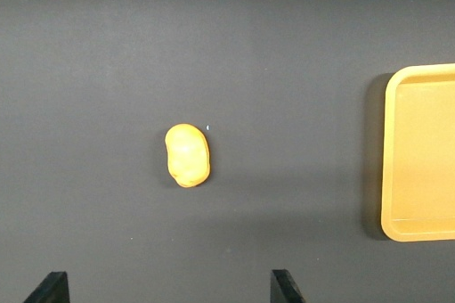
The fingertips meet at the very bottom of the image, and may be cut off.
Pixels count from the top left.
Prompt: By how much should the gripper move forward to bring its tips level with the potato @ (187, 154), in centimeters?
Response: 33.4

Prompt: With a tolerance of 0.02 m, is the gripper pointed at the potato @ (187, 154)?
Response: nope

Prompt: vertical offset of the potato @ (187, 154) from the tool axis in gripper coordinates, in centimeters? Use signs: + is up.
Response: 4.4

